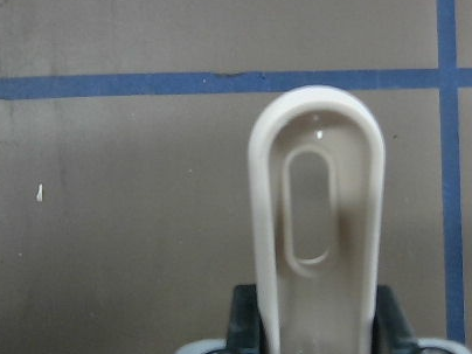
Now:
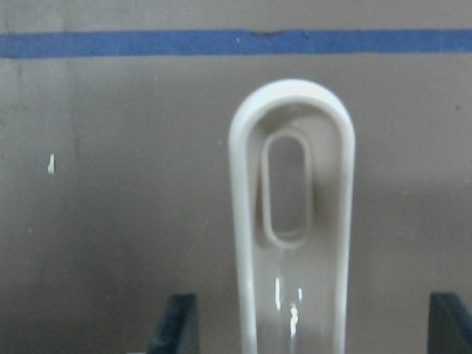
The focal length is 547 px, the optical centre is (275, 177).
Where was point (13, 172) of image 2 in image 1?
[5, 200]
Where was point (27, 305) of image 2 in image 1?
[17, 321]
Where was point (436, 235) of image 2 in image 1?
[381, 246]
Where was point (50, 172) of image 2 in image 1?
[39, 200]
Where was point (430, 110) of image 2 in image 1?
hidden
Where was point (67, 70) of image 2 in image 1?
[53, 109]
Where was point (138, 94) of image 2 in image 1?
[117, 129]
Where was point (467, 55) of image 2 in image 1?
[401, 91]
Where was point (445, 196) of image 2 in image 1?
[388, 212]
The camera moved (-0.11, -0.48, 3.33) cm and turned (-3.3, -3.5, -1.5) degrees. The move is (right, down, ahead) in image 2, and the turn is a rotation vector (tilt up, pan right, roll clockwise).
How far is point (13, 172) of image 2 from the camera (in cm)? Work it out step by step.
In image 1: (5, 200)
Lens distortion: small
Without the rotation = (5, 200) rotated by (3.3, 3.5, 1.5) degrees = (45, 162)
Parallax in x = 45 - 13 = 32 px
Pixels from centre = 45 - 275 = -230 px
Depth = (focal length * move right - pixels from centre * move ahead) / parallax = (547 * (-0.11) - (-230) * 3.33) / 32 = (-60.17 - (-765.9)) / 32 = 705.73 / 32 = 22.1 cm
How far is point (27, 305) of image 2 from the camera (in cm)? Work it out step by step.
In image 1: (17, 321)
Lens distortion: small
Without the rotation = (17, 321) rotated by (3.3, 3.5, 1.5) degrees = (57, 278)
Parallax in x = 57 - 27 = 30 px
Pixels from centre = 57 - 275 = -218 px
Depth = (focal length * move right - pixels from centre * move ahead) / parallax = (547 * (-0.11) - (-218) * 3.33) / 30 = (-60.17 - (-725.94)) / 30 = 665.77 / 30 = 22.2 cm
